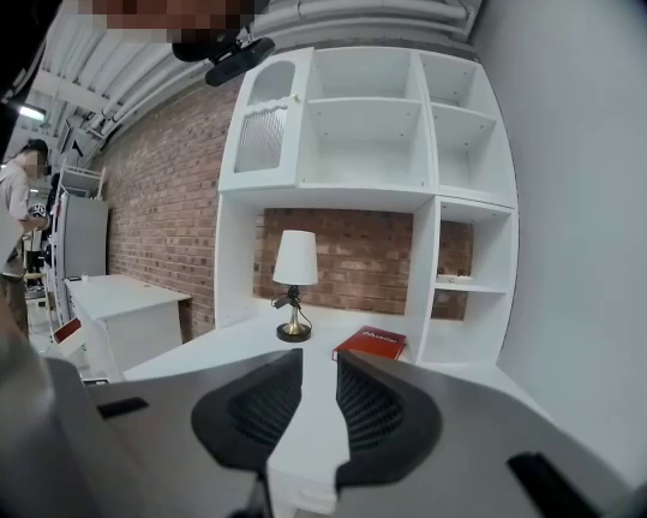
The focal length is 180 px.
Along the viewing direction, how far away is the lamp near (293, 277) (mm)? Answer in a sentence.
From the viewpoint of this photo, the lamp near (293, 277) is 556 millimetres away.
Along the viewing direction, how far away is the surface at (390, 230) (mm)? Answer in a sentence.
From the viewpoint of this photo, the surface at (390, 230) is 759 millimetres away.
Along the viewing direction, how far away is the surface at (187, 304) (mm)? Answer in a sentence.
From the viewpoint of this photo, the surface at (187, 304) is 1010 millimetres away.
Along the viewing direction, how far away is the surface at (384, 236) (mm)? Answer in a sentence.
From the viewpoint of this photo, the surface at (384, 236) is 766 millimetres away.
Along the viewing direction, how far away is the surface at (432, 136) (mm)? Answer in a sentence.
From the viewpoint of this photo, the surface at (432, 136) is 436 millimetres away.
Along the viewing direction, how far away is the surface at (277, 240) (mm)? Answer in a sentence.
From the viewpoint of this photo, the surface at (277, 240) is 866 millimetres away.
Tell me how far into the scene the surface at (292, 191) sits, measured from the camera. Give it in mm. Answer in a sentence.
The distance from the camera to the surface at (292, 191) is 566 millimetres.
